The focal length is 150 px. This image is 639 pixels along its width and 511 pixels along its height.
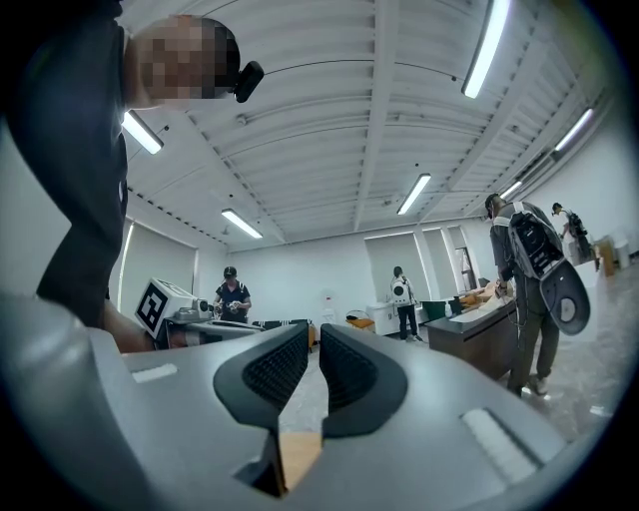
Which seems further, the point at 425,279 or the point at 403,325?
the point at 425,279

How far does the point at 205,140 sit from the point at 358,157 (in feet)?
6.417

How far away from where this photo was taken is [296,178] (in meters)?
2.169

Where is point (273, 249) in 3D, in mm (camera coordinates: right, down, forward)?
(-1258, -66, 4195)

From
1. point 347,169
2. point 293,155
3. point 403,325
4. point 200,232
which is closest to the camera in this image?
point 293,155

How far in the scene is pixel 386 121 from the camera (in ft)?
4.397

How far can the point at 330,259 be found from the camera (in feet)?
12.824

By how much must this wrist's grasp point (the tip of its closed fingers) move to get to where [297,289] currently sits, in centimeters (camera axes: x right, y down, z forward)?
(-51.7, 93.6, 368.4)

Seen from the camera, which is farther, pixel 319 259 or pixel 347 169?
pixel 319 259

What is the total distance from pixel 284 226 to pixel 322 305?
2.167m

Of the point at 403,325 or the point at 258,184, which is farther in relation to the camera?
the point at 403,325

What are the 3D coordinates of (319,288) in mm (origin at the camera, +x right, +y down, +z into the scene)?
(62, 943, 3727)

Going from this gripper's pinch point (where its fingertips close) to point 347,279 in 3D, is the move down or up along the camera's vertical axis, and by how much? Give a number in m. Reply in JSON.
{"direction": "down", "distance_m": 0.663}

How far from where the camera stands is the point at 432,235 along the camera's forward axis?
12.751 feet

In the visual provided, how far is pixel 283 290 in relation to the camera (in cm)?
382.8

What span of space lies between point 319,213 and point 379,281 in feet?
7.439

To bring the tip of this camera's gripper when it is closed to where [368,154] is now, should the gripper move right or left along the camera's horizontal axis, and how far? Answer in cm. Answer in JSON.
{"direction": "right", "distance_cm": 66.6}

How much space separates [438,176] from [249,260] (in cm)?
501.0

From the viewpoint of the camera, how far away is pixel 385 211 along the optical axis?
11.204 feet

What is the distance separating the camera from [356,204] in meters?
2.959

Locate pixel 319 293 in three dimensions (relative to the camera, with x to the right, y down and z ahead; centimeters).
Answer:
(6.2, 106.2, 369.2)

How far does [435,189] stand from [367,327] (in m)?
3.429

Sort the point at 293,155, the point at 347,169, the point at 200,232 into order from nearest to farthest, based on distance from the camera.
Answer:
the point at 293,155, the point at 347,169, the point at 200,232

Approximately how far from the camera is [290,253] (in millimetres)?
4100

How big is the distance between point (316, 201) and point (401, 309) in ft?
8.760

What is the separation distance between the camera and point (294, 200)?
8.848ft

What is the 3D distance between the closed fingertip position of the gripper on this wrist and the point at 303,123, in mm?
1905
